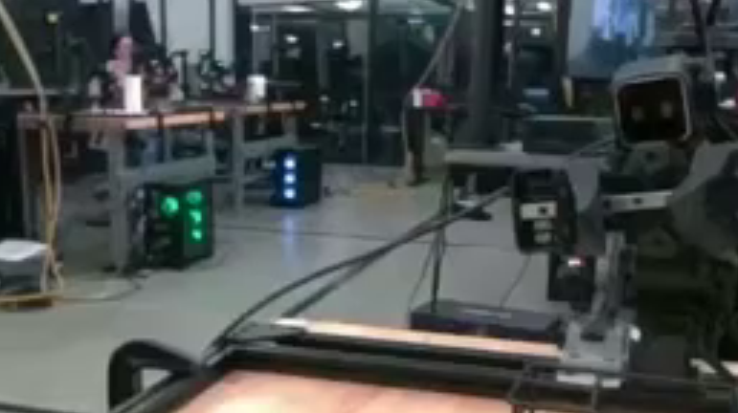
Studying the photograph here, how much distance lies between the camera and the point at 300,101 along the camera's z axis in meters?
6.43

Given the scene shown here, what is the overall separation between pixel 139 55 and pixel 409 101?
70.00 inches

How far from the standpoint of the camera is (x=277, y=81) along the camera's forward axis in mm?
6516

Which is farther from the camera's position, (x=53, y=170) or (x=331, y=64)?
(x=331, y=64)

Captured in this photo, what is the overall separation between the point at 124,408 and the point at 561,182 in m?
0.34

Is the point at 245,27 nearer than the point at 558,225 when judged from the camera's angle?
No

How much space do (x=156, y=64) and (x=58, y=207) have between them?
137.2 cm

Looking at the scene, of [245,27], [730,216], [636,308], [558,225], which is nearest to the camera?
[730,216]

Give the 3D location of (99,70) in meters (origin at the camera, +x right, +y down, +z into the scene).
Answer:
(-1.520, -0.752, 5.376)

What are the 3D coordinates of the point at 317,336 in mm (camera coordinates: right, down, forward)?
(-48, 122, 859)

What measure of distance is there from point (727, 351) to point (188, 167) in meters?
4.81

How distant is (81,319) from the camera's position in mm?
4173

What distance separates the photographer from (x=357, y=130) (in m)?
6.47

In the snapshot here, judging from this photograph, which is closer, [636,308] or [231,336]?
[636,308]

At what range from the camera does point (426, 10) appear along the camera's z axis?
20.779 feet

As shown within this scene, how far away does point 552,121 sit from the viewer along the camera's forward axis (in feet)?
4.62

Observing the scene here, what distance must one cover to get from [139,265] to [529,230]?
4729 millimetres

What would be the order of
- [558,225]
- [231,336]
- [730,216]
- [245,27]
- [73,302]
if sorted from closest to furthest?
[730,216] < [558,225] < [231,336] < [73,302] < [245,27]

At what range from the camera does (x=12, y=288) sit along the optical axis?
14.879 ft

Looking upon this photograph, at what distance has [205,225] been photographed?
5.27 m

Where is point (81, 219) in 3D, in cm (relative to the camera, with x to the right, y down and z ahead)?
(-164.7, 8.3, 536.4)

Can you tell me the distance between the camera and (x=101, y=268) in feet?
16.69

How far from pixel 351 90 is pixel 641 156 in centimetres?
592.5
